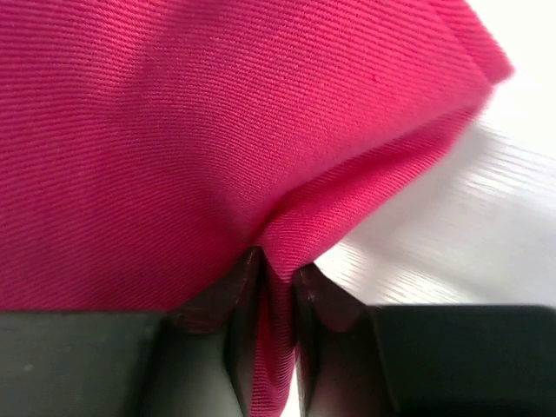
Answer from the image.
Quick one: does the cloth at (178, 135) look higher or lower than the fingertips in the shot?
higher
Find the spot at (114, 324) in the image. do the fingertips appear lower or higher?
higher
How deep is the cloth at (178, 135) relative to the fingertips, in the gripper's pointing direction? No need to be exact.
2 cm
